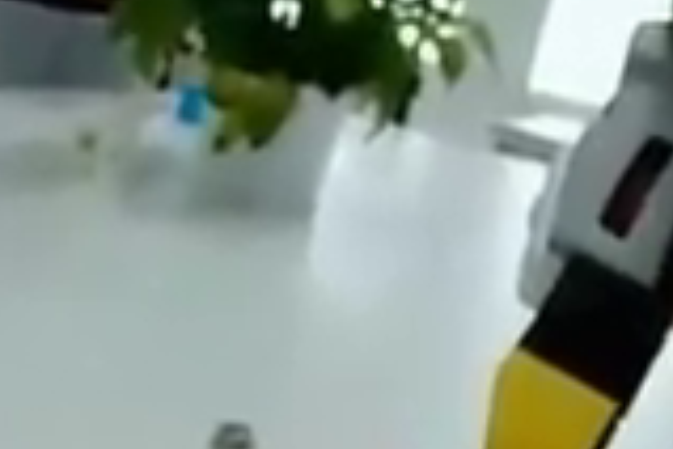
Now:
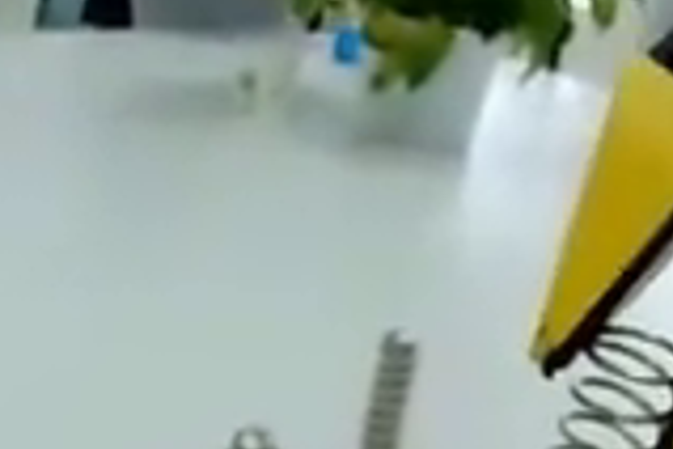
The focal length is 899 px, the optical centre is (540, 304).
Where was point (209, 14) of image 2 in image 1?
[54, 73]
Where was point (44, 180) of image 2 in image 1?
out of view
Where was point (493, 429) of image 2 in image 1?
out of view
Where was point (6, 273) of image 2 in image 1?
out of view
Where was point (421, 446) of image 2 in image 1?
out of view
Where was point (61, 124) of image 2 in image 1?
out of view
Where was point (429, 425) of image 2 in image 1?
out of view
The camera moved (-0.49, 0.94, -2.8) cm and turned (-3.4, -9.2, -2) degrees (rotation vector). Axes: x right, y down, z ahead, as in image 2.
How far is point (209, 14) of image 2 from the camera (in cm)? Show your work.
Match in image 1: (54, 73)
Lens distortion: too large to triangulate
Estimated depth ~ 137.9 cm
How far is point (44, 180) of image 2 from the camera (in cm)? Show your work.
Match in image 1: out of view, so can't triangulate
Estimated depth ~ 53.9 cm
